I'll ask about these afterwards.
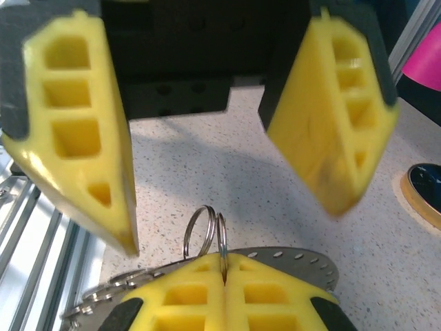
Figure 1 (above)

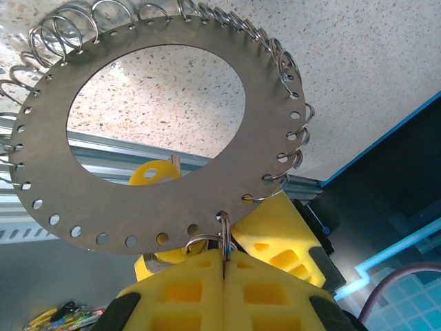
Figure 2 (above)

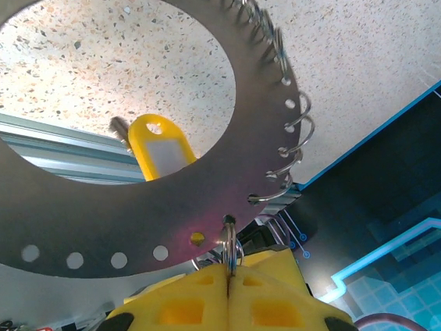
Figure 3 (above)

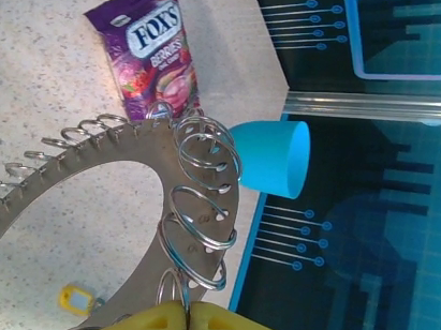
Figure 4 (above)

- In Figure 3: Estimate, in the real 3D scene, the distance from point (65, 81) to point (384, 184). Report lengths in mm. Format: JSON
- {"answer_mm": 673}
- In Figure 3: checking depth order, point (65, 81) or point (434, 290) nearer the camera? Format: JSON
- {"answer": "point (65, 81)"}
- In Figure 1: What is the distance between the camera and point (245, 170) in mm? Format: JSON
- {"answer_mm": 393}
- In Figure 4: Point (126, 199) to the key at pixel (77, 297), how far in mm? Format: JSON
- {"answer_mm": 116}
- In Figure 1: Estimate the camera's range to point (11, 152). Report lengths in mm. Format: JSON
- {"answer_mm": 63}
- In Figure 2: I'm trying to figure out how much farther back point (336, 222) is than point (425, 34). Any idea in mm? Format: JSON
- {"answer_mm": 364}
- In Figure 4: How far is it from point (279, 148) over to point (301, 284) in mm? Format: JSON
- {"answer_mm": 477}
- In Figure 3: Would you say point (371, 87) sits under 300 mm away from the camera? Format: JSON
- {"answer": false}
